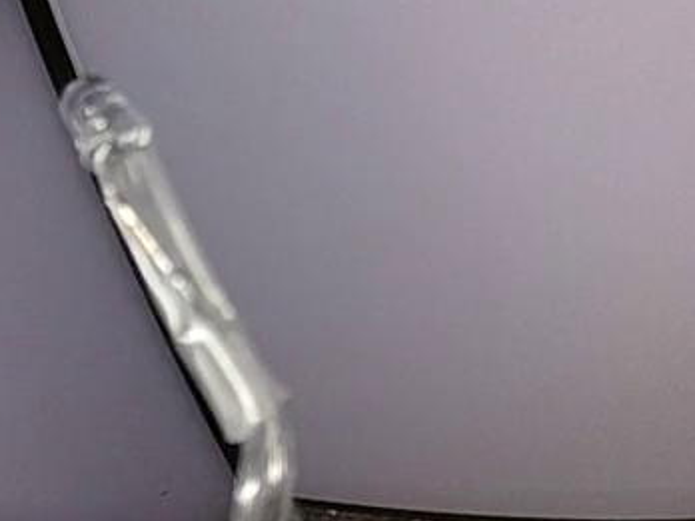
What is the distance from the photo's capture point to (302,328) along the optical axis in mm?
935

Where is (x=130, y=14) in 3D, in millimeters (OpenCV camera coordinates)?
(-296, -337, 866)

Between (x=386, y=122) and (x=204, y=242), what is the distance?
362 millimetres

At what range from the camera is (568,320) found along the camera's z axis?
0.721 meters

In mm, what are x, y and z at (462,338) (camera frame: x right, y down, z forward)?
(136, 93, 803)

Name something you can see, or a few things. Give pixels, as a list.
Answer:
- white light string (182, 286)

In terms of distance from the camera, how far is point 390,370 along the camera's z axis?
34.75 inches

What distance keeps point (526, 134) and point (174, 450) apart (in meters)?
0.737

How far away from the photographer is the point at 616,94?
0.598m

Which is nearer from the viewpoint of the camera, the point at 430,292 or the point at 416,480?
the point at 430,292

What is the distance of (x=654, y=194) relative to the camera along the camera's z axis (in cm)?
61.9

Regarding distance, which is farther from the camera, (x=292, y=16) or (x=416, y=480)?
(x=416, y=480)

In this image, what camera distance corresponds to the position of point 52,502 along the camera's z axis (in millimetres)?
858

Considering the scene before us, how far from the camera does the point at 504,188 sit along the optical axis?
69.9 centimetres

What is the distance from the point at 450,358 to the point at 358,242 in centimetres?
18.0

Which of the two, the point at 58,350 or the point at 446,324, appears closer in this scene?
the point at 446,324

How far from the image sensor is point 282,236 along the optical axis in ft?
2.908

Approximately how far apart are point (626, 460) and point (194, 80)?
0.719 metres
